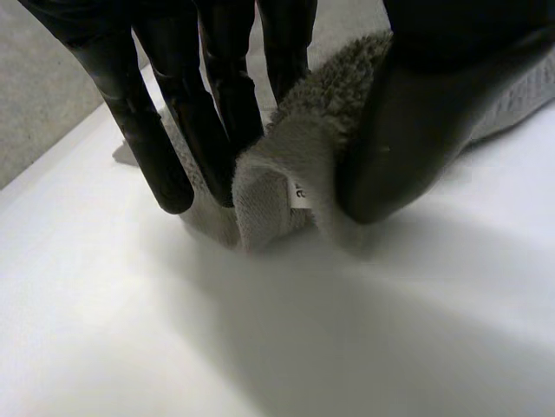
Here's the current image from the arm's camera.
Please report the distance between the lens and the surface at x=33, y=76. (Unit: m) Round it. Number only.
0.55
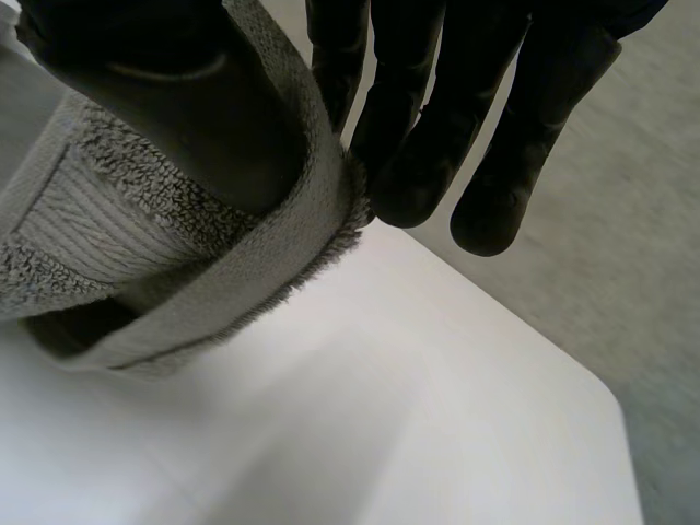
Please report the distance between the lens and the surface at x=567, y=136. (Unit: m) Round it. Number only.
0.58
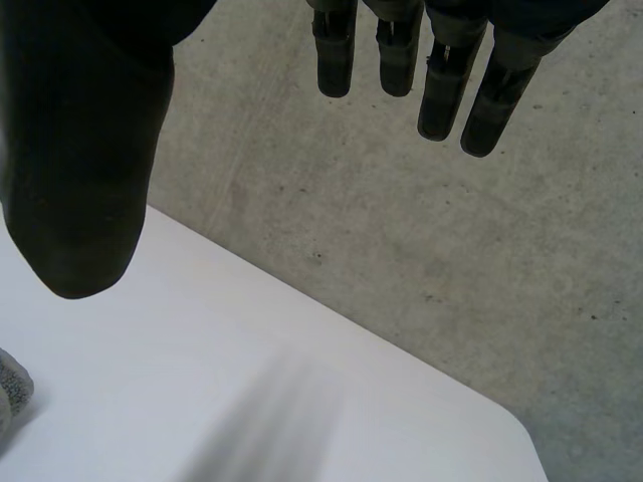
Please report the distance between the lens and the surface at x=325, y=343. (Unit: m) Round it. Number only.
0.60
